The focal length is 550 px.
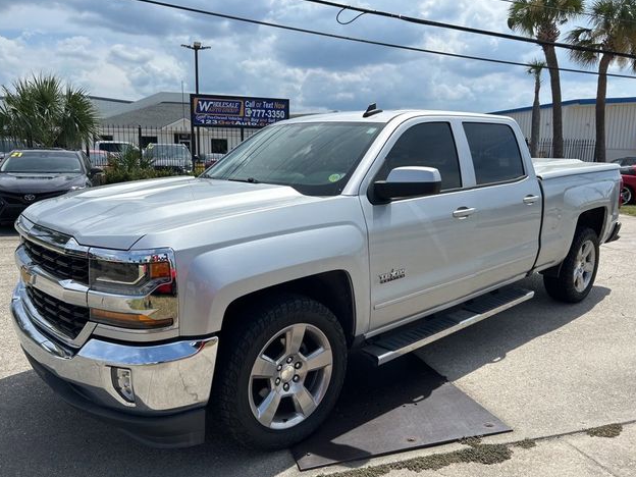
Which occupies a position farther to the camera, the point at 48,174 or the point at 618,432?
the point at 48,174

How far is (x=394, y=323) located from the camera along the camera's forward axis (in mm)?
3635

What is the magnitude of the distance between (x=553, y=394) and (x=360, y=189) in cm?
203

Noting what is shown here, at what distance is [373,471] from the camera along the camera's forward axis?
9.52ft

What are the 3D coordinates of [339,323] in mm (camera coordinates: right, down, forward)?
(130, 504, 3253)

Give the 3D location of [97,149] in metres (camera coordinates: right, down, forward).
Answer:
(-10.72, -4.34, 26.72)

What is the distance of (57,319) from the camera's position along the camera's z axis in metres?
2.86

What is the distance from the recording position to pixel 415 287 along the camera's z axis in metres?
3.61

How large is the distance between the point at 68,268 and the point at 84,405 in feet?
2.20

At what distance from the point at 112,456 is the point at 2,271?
189 inches

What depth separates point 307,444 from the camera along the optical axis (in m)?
3.14

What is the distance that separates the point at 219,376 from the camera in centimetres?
272

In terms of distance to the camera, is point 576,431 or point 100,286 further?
point 576,431

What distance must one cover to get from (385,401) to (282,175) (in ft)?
5.48

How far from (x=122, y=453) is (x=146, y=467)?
0.21m

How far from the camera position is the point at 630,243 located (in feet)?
32.0

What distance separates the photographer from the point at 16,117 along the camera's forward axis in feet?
56.0

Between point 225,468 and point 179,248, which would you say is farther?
point 225,468

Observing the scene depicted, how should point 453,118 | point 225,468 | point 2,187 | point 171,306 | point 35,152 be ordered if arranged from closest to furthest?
point 171,306 < point 225,468 < point 453,118 < point 2,187 < point 35,152

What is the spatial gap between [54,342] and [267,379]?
3.63ft

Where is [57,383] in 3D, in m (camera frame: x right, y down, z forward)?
(-1.33, 0.74, 2.80)

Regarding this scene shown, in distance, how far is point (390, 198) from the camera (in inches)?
131

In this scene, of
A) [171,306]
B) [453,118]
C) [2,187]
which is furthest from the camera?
[2,187]
